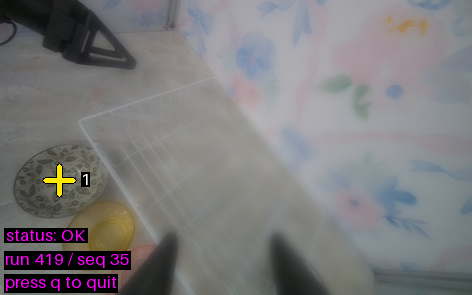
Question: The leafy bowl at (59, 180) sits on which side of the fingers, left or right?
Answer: Left.

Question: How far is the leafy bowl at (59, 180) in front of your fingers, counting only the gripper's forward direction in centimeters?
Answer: 18.8 centimeters.

